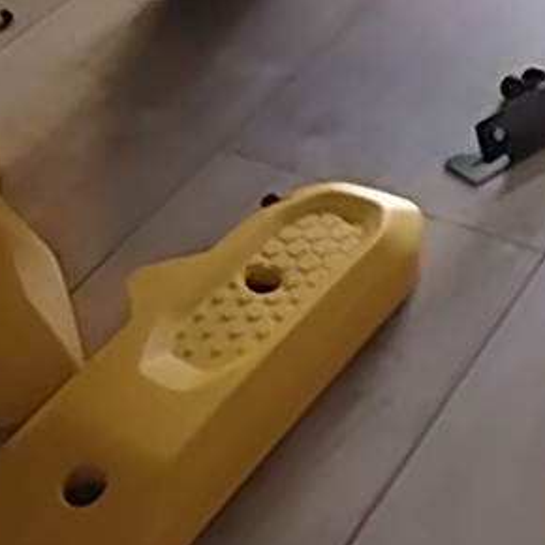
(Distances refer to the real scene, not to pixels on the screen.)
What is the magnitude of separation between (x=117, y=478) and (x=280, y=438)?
8.4 centimetres

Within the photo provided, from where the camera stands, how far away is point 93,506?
487 mm

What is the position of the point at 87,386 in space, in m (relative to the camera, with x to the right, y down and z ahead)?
(-0.079, 0.048, 0.529)

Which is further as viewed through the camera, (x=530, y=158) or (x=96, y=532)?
(x=530, y=158)

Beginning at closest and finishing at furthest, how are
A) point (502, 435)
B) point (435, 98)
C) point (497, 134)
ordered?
point (502, 435) → point (497, 134) → point (435, 98)

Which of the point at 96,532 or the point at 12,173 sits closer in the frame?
the point at 96,532

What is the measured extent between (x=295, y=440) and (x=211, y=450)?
53mm

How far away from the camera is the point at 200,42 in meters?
0.81

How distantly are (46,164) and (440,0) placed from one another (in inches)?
11.91

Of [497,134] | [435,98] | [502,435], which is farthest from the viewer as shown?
[435,98]

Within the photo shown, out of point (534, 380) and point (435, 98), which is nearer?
point (534, 380)

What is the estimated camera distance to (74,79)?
2.586 ft

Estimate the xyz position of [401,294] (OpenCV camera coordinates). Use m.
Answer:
(0.062, 0.010, 0.608)

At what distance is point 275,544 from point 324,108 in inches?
12.24

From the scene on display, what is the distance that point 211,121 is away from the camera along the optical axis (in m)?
0.74

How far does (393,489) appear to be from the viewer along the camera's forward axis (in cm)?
53.3

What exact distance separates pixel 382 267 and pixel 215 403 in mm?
123

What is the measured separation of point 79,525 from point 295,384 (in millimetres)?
120

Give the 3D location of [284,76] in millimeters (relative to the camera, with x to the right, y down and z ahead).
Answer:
(8, -122, 769)

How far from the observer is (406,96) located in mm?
756

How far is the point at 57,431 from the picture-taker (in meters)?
0.51

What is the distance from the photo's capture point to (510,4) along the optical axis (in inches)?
32.98

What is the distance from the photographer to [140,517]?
0.49 meters
